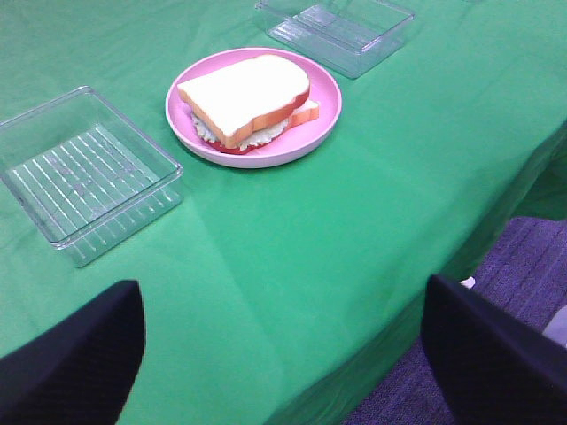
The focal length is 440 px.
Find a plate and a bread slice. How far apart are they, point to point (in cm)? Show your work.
Plate: pixel (304, 137), depth ≈ 51.8 cm
Bread slice: pixel (246, 96), depth ≈ 49.5 cm
Difference in the image plane ≈ 7.9 cm
Depth difference = 51.8 − 49.5 = 2.3 cm
Distance = √(difference in the image plane² + depth difference²) = √(7.9² + 2.3²) = 8.2 cm
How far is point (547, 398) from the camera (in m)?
0.069
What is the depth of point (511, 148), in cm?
51.5
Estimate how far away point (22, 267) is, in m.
0.411
